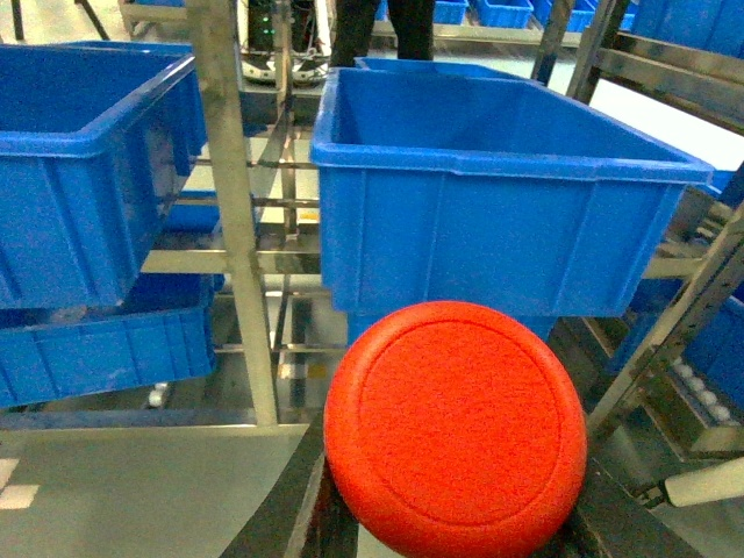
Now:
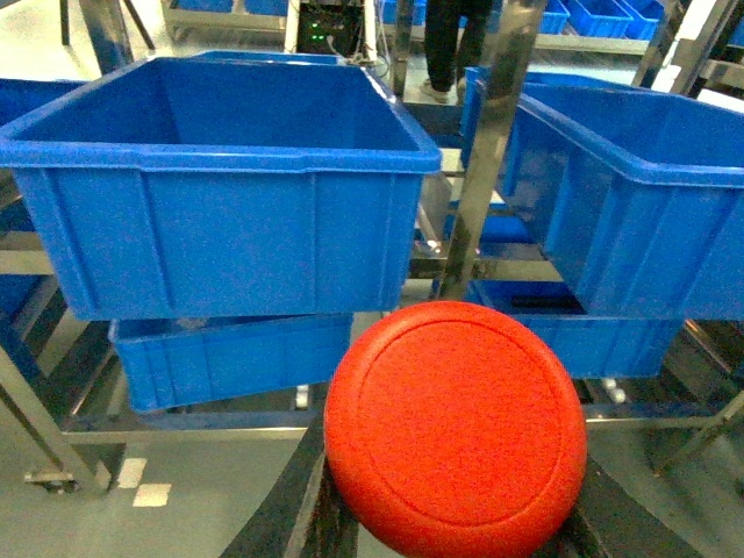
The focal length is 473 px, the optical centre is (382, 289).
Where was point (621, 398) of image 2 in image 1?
hidden
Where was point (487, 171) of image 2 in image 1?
[231, 158]
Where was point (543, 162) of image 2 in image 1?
hidden
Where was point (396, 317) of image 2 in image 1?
moved
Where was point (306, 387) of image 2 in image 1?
[164, 385]
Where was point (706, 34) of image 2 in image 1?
[597, 22]
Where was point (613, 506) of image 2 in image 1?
on the gripper
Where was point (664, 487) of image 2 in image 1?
hidden
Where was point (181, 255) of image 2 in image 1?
out of view
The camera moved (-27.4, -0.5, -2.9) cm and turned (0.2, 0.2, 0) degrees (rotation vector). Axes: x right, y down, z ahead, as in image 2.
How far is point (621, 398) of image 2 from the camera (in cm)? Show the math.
In image 1: hidden, so can't triangulate
Depth ≈ 97.4 cm
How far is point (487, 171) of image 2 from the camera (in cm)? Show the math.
In image 1: (231, 158)
Lens distortion: small
With the camera's turn undone = (231, 158) rotated by (-0.2, -0.2, 0) degrees = (229, 160)
Disparity in x = 229 - 487 = -258 px
Pixels from centre = 229 - 382 = -153 px
Depth = (focal length * move right - pixels from centre * move ahead) / disparity = (473 * (-27.4) - (-153) * (-2.9)) / (-258) = (-12960.2 - 443.7) / (-258) = -13403.9 / (-258) = 52.0 cm
